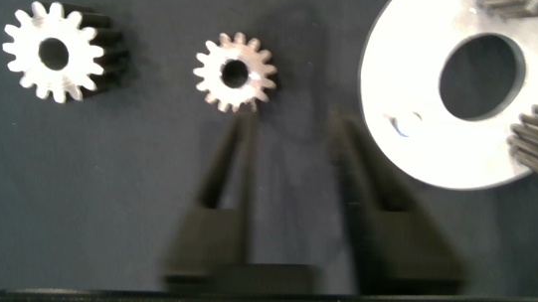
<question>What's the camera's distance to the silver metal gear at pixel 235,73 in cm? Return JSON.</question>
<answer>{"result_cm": 19.0}</answer>
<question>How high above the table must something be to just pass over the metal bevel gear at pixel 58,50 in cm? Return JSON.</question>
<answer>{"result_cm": 3.1}</answer>
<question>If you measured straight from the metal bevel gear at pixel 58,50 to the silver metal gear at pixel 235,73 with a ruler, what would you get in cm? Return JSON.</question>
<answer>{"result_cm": 9.6}</answer>
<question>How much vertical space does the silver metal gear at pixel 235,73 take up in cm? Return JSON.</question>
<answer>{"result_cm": 2.4}</answer>
